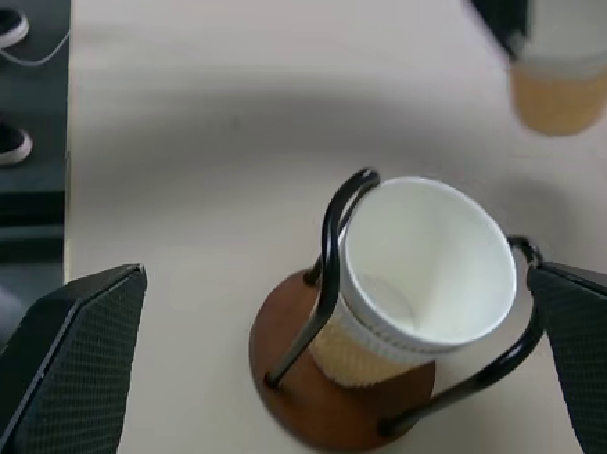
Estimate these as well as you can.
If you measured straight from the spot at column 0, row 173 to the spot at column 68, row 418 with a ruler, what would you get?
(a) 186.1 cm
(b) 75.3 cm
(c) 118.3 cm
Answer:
(c)
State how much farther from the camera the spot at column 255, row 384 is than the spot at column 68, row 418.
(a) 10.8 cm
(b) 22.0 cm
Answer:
(b)
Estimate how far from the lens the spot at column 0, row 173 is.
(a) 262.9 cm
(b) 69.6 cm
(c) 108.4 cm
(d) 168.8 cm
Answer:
(c)
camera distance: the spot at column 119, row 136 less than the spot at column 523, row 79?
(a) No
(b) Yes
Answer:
(a)
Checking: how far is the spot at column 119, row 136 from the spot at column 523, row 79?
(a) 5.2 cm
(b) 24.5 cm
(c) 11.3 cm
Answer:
(b)
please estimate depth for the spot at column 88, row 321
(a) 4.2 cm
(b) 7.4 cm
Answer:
(b)
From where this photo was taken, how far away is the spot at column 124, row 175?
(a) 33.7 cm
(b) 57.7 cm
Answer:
(a)
